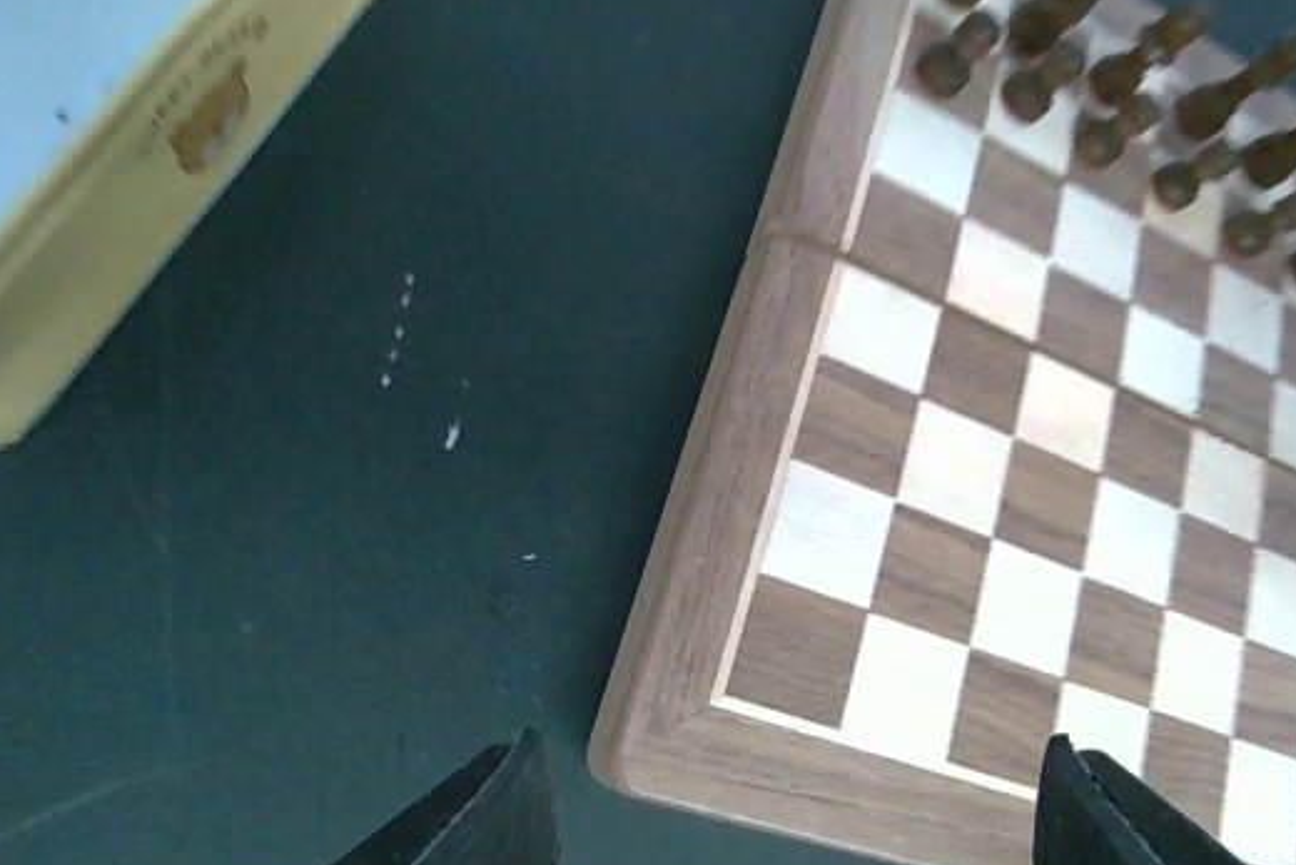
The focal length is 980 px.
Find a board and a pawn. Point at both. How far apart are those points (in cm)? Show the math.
Board: at (1035, 467), depth: about 27.3 cm
Pawn: at (948, 61), depth: about 27.8 cm
Difference across the image: about 11.8 cm
Depth difference = 27.8 - 27.3 = 0.5 cm
Total distance = sqrt(difference across the image^2 + depth difference^2) = sqrt(11.8^2 + 0.5^2) = 11.8 cm
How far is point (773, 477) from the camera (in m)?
0.242
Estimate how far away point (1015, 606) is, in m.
0.262
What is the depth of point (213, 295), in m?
0.224
